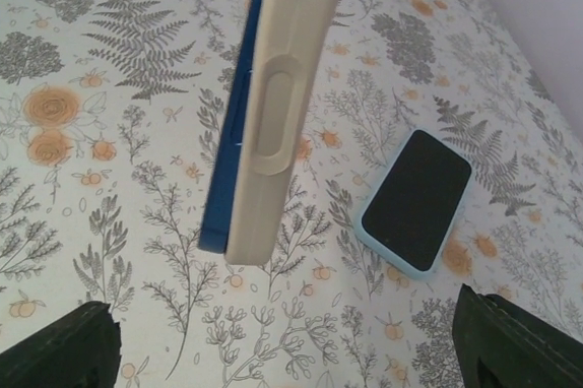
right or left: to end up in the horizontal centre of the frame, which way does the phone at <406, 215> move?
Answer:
left
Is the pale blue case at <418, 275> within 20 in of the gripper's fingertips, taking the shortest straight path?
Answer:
yes
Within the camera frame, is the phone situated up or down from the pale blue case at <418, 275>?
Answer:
up
